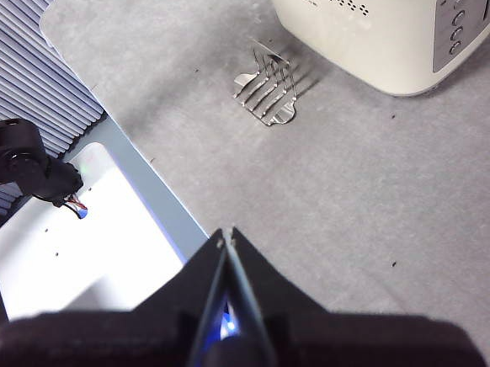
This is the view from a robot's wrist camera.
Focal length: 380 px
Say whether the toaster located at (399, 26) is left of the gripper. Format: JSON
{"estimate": false}
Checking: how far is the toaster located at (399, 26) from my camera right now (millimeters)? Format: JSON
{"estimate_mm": 324}
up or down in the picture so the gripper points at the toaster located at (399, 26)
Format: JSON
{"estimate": "up"}
